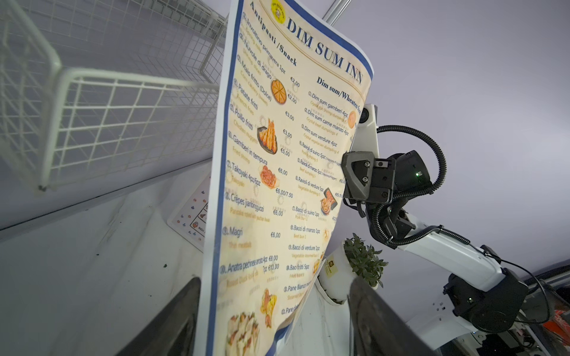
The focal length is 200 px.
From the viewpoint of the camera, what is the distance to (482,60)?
55.0 cm

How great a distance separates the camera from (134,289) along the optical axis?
0.36 m

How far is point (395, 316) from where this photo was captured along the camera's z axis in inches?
2.72

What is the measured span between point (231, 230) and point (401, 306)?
39.60 inches

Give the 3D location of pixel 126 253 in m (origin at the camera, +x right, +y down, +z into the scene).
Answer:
(-0.296, 0.142, 0.384)

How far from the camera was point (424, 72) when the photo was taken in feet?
1.97

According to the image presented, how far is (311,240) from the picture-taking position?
21.7 cm

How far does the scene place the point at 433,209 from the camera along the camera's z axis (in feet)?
2.26

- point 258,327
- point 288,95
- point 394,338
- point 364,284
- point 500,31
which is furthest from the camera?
point 500,31

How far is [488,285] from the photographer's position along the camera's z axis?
34.8cm

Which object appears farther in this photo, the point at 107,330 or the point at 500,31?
the point at 500,31

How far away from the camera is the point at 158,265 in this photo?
40.8 cm

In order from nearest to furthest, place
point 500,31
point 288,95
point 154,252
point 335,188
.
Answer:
point 288,95, point 335,188, point 154,252, point 500,31

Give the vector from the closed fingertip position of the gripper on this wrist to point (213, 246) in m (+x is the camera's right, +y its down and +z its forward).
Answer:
(-0.035, -0.016, 0.006)

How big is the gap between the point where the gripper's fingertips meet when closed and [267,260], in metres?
0.07

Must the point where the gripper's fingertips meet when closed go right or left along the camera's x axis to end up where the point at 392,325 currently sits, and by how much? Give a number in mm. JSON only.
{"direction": "right", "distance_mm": 37}

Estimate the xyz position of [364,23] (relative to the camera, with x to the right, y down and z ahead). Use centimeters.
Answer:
(26.0, -44.4, 62.1)

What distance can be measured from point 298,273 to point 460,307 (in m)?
0.42

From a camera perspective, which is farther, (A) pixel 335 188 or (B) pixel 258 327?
(A) pixel 335 188

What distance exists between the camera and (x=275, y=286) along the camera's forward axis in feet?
0.56

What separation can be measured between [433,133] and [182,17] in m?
0.72

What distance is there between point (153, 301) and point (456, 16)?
0.97 m

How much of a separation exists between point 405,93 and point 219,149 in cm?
71.3

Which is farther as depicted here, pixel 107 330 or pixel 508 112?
pixel 508 112

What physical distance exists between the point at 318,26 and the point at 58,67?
0.652 ft

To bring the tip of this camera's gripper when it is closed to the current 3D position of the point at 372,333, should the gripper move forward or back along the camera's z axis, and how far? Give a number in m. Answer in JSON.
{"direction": "back", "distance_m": 0.021}

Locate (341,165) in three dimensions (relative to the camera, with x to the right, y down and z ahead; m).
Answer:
(0.075, -0.011, 0.245)
